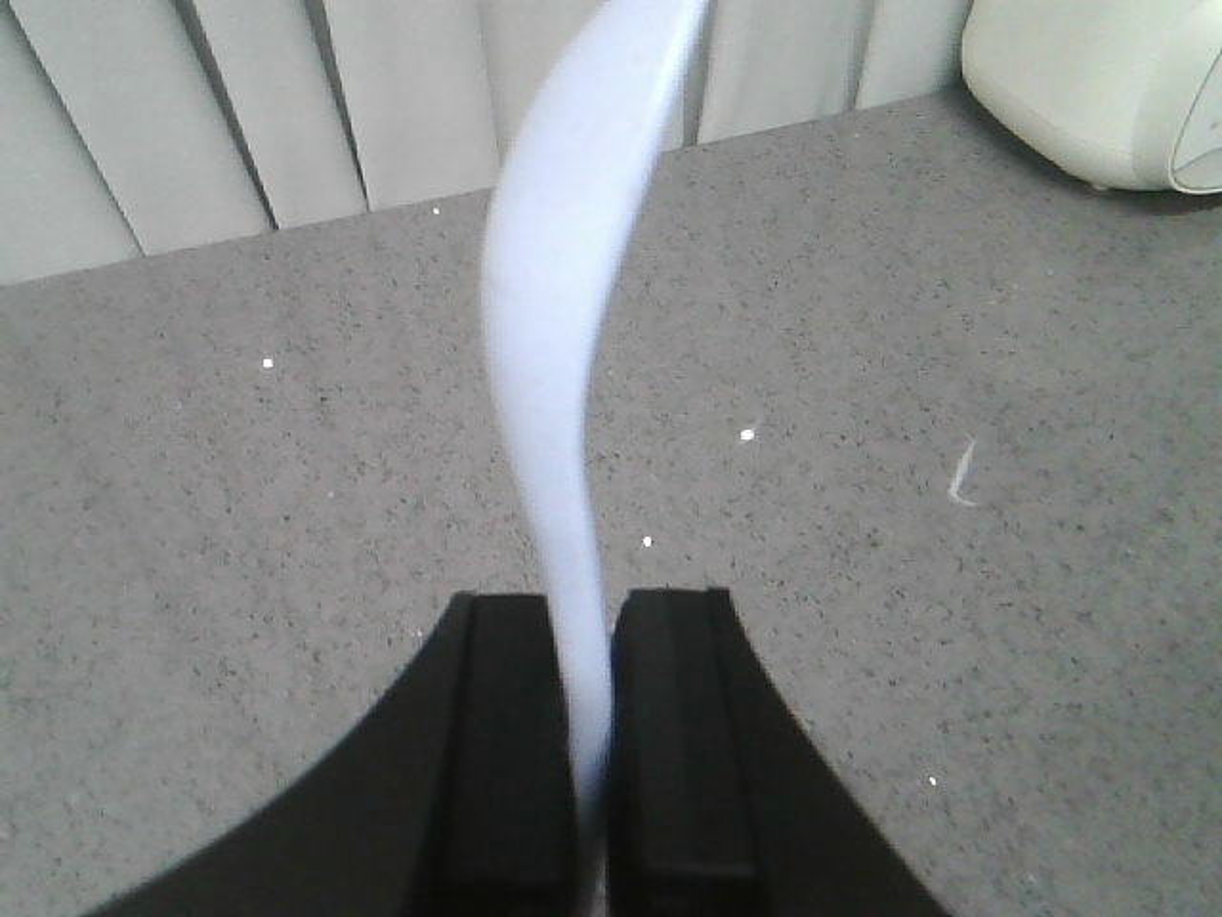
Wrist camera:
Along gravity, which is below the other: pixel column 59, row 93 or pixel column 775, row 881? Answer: pixel column 59, row 93
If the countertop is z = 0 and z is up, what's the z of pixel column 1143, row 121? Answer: 7.1 cm
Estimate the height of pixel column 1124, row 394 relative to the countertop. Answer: 0.0 cm
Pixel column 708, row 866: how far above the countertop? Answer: 30.5 cm
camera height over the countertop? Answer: 38.5 cm
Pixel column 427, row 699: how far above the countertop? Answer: 30.1 cm
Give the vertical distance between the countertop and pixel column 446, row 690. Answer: 30.0 cm
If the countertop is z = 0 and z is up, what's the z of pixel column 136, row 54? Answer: 13.2 cm
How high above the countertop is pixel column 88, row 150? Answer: 8.0 cm
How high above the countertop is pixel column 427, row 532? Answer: 0.0 cm
